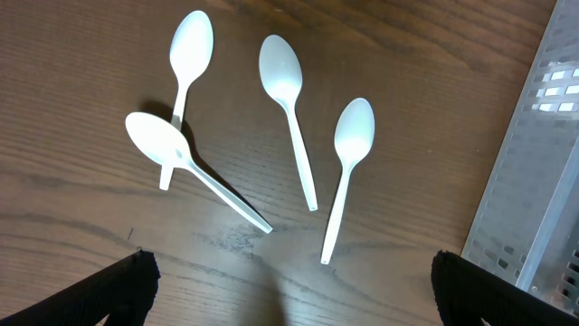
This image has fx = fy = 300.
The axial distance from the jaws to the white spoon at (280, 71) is 8.1 inches.
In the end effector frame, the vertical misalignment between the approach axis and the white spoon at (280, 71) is 1.2 inches up.
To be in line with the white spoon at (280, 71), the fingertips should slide 0.4 inches to the left.
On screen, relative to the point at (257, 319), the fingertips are higher.
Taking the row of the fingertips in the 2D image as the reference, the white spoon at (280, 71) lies above it.
